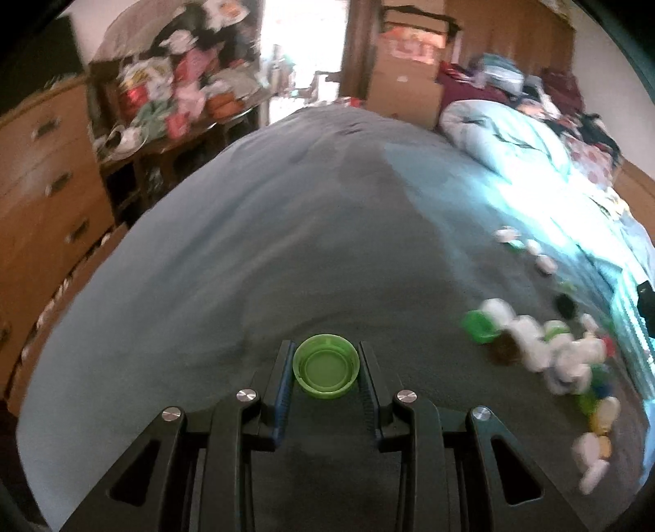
Check which of the green bottle cap at pixel [326, 371] and the grey-blue bedspread at pixel [286, 245] is farther from the camera.
Answer: the grey-blue bedspread
How far is pixel [327, 92] from where the picture was taken? A rough figure will do. Spell it out.
Answer: three hundred twenty-eight centimetres
Roughly how much farther back than pixel [400, 235] is pixel [243, 125]? A rough figure will do. Spell it out.
Answer: one hundred three centimetres
In this picture, how far from the camera is pixel [453, 424]? A rough figure will do. Spell it out.
Answer: six centimetres
What's the camera's distance to pixel [494, 286]? A rough figure will do. Spell it out.
Answer: twenty-three centimetres
